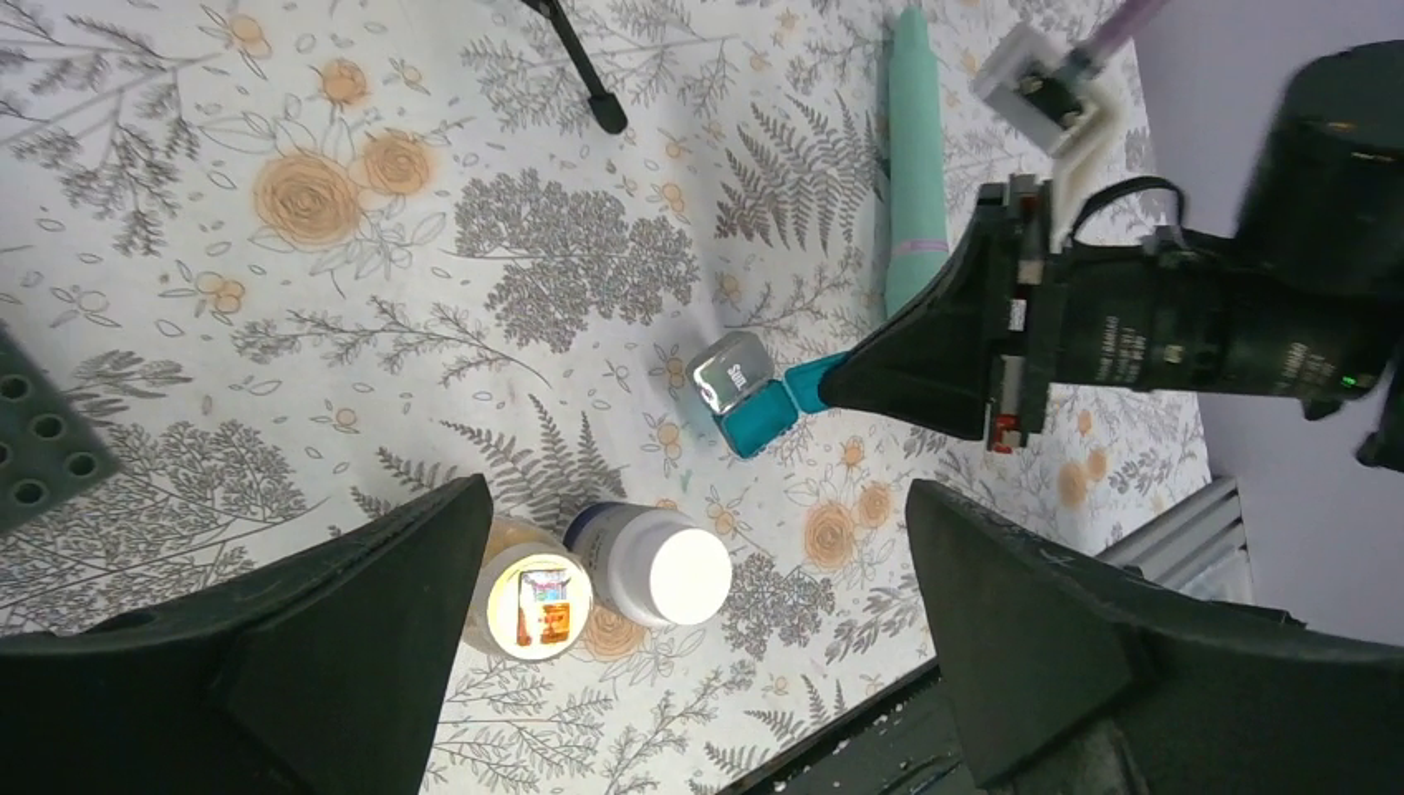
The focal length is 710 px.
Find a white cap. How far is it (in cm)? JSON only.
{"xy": [689, 567], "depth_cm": 28.5}
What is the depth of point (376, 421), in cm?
30.8
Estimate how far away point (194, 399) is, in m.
0.274
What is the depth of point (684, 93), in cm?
40.1
